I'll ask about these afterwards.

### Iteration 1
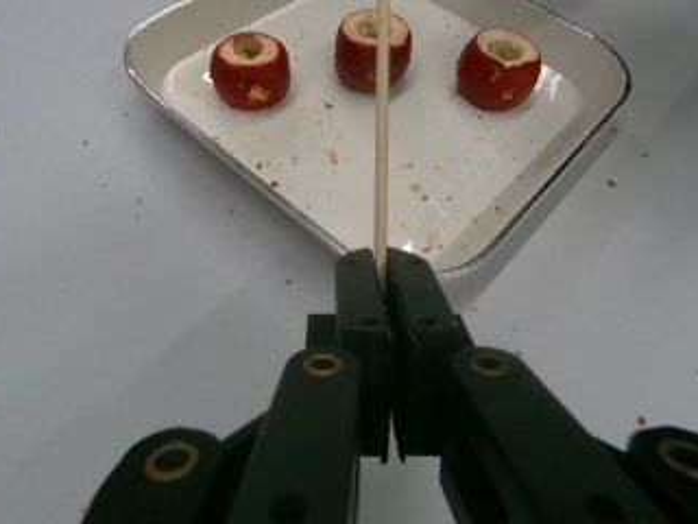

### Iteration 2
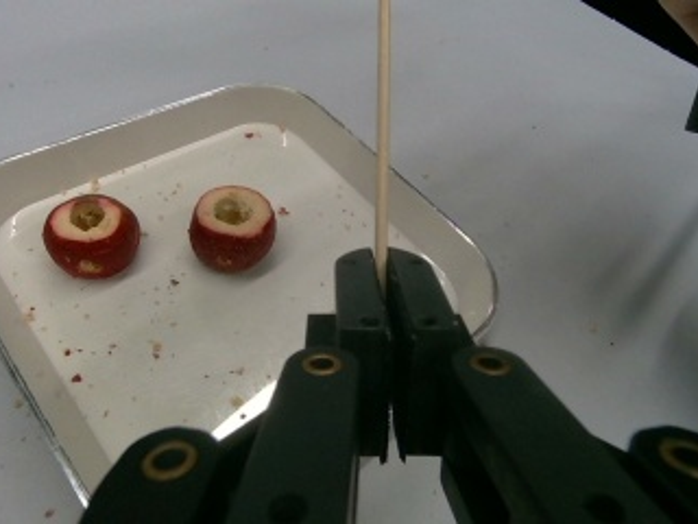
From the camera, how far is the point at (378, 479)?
14.5 centimeters.
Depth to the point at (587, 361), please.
18.9 centimeters.
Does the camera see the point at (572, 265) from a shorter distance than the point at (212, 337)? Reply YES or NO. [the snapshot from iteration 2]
NO.
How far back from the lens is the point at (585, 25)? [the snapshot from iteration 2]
38.1 centimeters.
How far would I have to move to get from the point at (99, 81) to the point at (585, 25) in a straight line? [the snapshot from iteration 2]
36.1 centimeters.
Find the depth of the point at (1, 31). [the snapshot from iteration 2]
22.7 centimeters.
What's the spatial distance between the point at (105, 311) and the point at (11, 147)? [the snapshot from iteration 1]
7.7 centimeters.
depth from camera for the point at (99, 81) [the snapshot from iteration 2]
22.1 centimeters.
